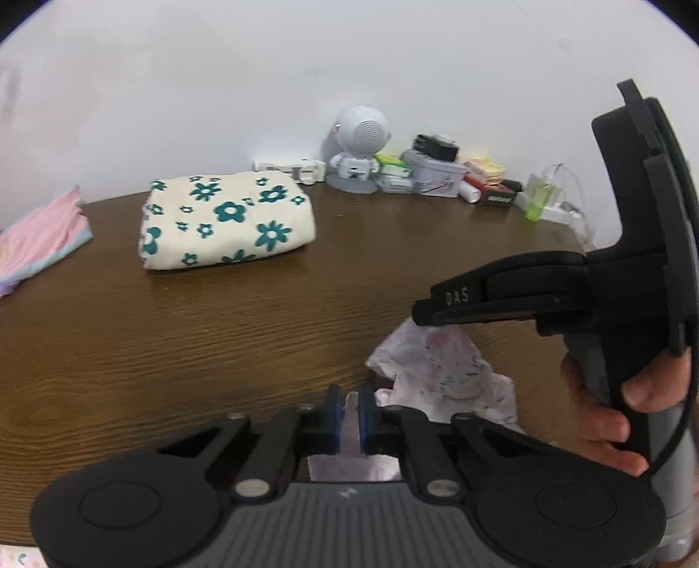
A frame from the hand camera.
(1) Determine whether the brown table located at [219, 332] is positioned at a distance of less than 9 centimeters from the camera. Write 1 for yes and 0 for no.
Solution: 0
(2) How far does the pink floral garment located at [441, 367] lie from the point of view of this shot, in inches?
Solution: About 8.0 inches
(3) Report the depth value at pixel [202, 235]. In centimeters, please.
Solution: About 25.3 centimeters
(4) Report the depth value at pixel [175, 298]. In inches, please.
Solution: About 9.6 inches
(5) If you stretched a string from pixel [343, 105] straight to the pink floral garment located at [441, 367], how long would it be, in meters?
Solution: About 0.441 meters
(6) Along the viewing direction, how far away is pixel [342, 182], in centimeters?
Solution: About 47.3 centimeters
